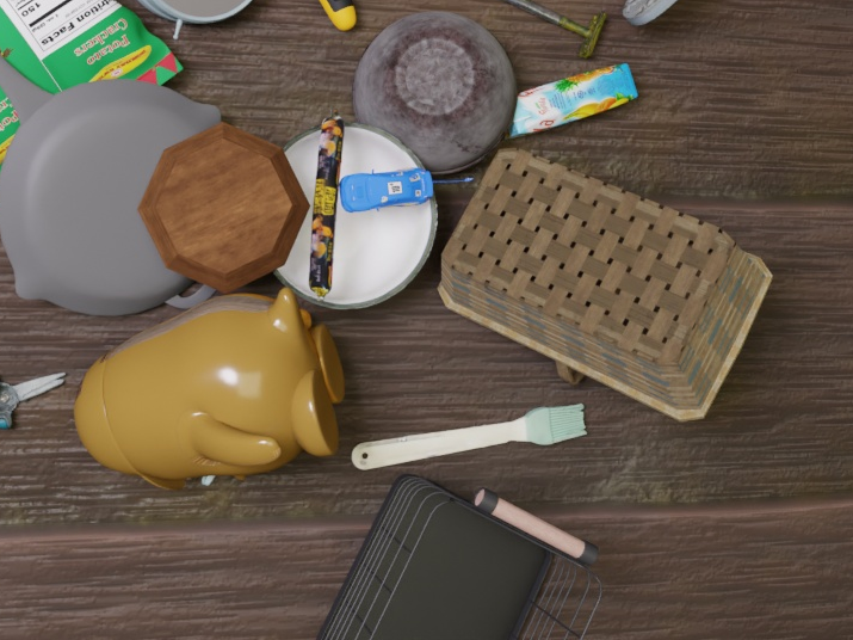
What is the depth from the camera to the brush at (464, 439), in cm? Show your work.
Opposite edges: (351, 459), (585, 418)
Actual span across the view: about 21.0 cm
Span in pixels = sqrt((585 - 351)^2 + (459 - 418)^2) = 238 px
Focal length: about 1090 px
Depth = focal length * actual span / span in pixels = 1090 * 21.0 / 238 = 96.2 cm
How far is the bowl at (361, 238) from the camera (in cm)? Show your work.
Opposite edges: (353, 123), (353, 310)
Actual span across the view: about 15.7 cm
Span in pixels = 310 - 123 = 187 px
Depth = focal length * actual span / span in pixels = 1090 * 15.7 / 187 = 91.5 cm
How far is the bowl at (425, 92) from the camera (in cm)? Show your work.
Opposite edges: (370, 43), (504, 135)
Actual span across the view: about 13.9 cm
Span in pixels = sqrt((504 - 370)^2 + (135 - 43)^2) = 163 px
Depth = focal length * actual span / span in pixels = 1090 * 13.9 / 163 = 93.0 cm
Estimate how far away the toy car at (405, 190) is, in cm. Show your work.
Opposite edges: (338, 193), (473, 181)
Actual span across the view: about 10.7 cm
Span in pixels = sqrt((473 - 338)^2 + (193 - 181)^2) = 136 px
Depth = focal length * actual span / span in pixels = 1090 * 10.7 / 136 = 85.8 cm
